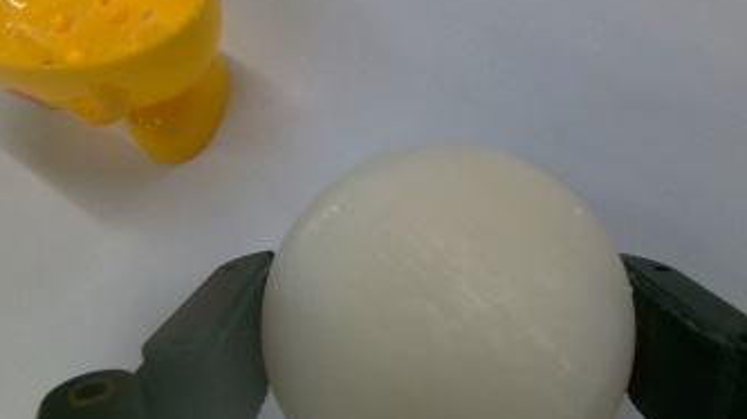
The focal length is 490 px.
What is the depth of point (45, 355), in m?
0.156
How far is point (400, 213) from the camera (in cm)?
7.7
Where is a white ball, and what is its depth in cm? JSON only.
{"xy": [449, 305], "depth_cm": 7.3}
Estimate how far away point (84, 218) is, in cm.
17.2
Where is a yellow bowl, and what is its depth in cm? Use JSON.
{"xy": [70, 66], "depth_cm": 12.1}
